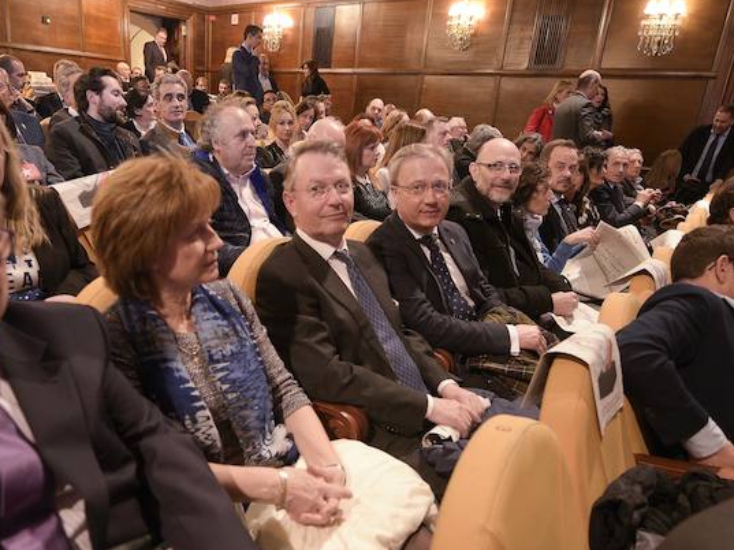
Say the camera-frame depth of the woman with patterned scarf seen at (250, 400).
I'd estimate 1.33 metres.

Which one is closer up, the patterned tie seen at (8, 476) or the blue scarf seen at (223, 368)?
It's the patterned tie.

